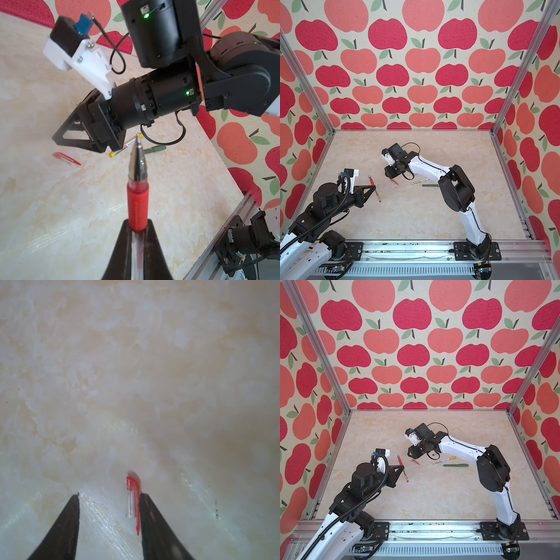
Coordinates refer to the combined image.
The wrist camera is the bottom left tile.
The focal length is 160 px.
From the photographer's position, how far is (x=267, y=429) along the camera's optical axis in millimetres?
166

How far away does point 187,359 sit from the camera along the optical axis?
17.5cm

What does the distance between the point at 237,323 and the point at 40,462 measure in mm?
259

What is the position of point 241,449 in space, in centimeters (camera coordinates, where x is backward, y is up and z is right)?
(-16.6, -2.5, 9.0)

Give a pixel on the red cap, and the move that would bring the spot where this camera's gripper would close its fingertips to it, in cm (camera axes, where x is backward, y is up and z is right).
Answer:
(132, 498), offset (-7.5, -3.1, 1.1)

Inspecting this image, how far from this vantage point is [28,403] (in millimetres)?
186

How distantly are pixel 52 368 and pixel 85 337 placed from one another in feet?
0.191

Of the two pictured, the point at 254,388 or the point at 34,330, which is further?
the point at 34,330

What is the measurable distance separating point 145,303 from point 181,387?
10.2 cm

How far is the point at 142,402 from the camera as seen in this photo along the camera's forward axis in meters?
0.175

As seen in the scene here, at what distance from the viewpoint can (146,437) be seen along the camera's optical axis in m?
0.173

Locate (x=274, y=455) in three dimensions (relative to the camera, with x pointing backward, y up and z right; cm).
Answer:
(-16.4, -2.8, 11.3)

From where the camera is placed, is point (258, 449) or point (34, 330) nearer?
point (258, 449)

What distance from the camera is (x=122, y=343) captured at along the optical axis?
7.14 inches

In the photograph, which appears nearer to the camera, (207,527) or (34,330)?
(207,527)

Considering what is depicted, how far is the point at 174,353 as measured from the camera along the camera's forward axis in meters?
0.176

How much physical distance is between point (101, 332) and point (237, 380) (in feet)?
0.502

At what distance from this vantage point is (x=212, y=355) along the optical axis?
0.569 ft
